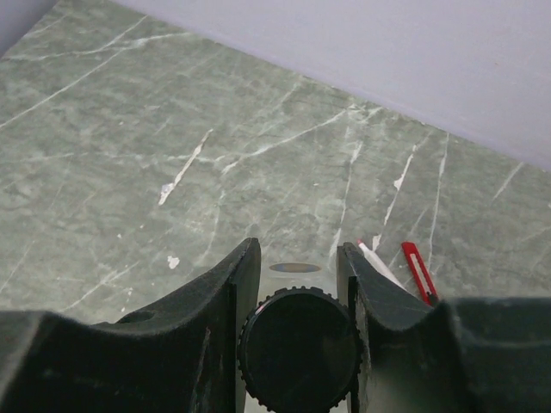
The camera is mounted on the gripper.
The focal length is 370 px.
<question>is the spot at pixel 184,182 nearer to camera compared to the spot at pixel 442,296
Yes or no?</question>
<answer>no</answer>
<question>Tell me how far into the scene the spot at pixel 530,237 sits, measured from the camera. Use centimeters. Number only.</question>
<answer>37.5</answer>
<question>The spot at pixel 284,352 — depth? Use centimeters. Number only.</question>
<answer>8.7</answer>
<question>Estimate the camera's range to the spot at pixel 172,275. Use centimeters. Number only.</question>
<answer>38.0</answer>
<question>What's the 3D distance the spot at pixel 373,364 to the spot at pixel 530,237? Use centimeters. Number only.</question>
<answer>40.3</answer>
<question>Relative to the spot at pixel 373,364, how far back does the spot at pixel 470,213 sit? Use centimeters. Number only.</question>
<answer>32.3</answer>
